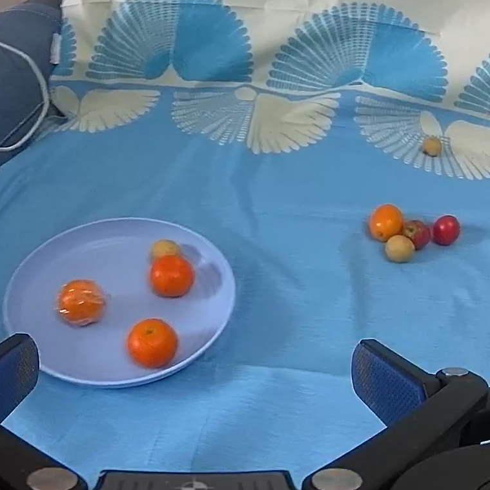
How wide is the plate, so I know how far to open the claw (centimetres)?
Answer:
19.3cm
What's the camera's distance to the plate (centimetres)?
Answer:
45.7cm
